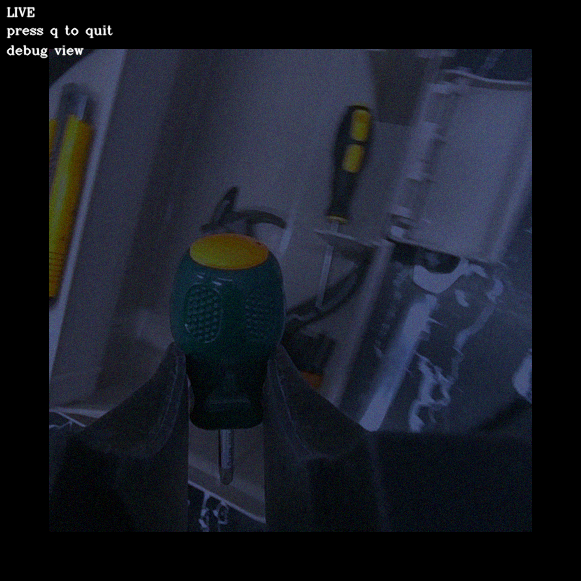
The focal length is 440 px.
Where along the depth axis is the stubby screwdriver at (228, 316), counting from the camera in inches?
4.5
